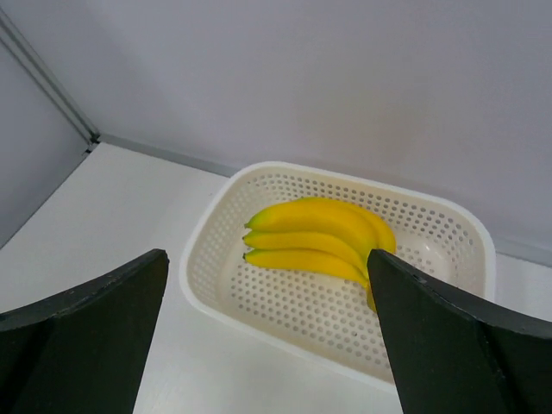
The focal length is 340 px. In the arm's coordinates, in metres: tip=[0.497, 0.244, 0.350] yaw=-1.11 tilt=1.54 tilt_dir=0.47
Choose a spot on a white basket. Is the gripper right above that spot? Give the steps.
White basket: pixel (316, 316)
Where the gripper would land: (309, 392)
Gap right in the image ≈ 0.015 m
Gap up in the image ≈ 0.089 m
Image right, in the arm's axes = (cos(yaw), sin(yaw)) = (cos(-1.11), sin(-1.11)) = (0.445, -0.896)
Image up, in the arm's axes = (-sin(yaw), cos(yaw)) = (0.896, 0.445)
Move = gap right × image right + gap up × image up = 0.015 × (0.445, -0.896) + 0.089 × (0.896, 0.445) = (0.086, 0.026) m
New position = tip + move = (0.497, 0.244) + (0.086, 0.026) = (0.583, 0.270) m
Length of the move = √(0.086² + 0.026²) = 0.090 m
Lined up (within 0.02 m)? 0.090 ≥ 0.02, so no
